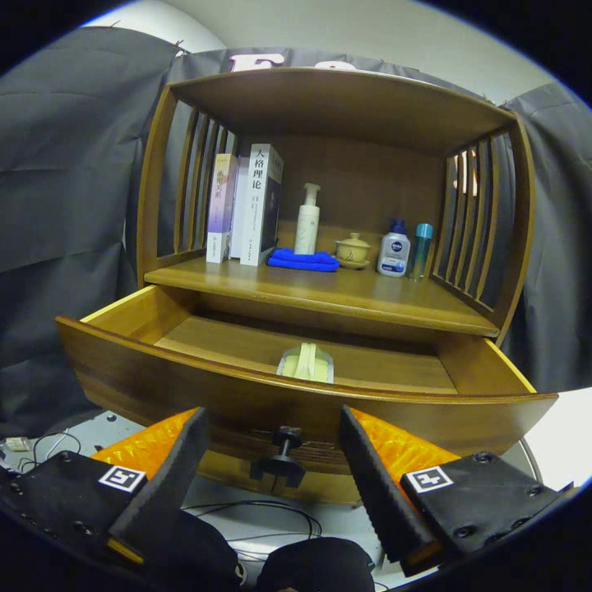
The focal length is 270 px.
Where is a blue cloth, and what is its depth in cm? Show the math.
Location: (319, 261)
Endpoints: (269, 257), (339, 263)
Span in pixels = √((339 − 269)² + (263 − 257)²) = 70 px
Physical span ≈ 13.2 cm
Depth = focal length × physical span / span in pixels = 270 × 13.2 / 70 = 50.9 cm
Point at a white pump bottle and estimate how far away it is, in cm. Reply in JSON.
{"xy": [308, 210], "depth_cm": 51.6}
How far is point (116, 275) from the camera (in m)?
0.892
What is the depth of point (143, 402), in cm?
20.3
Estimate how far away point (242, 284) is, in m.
0.352
